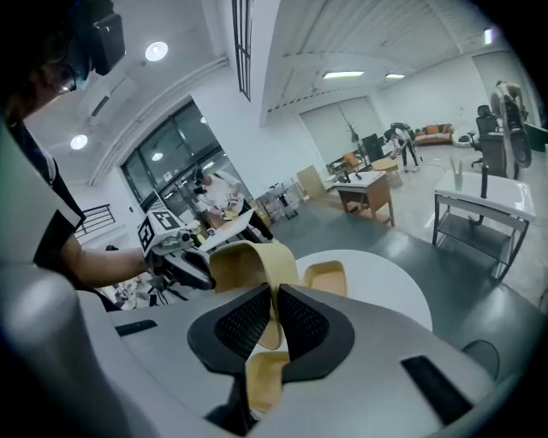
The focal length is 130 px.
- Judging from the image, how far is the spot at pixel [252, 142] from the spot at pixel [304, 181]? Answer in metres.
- Approx. 1.77 m.
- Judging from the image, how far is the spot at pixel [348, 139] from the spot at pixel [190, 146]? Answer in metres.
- Approx. 4.91 m.
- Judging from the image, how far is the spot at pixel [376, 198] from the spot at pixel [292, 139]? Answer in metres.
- Approx. 2.93 m.
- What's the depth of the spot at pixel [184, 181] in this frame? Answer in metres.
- Approx. 3.20 m.
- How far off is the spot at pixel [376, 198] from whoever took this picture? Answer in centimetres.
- Approx. 125 cm.
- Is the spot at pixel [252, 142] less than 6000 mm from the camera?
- Yes.
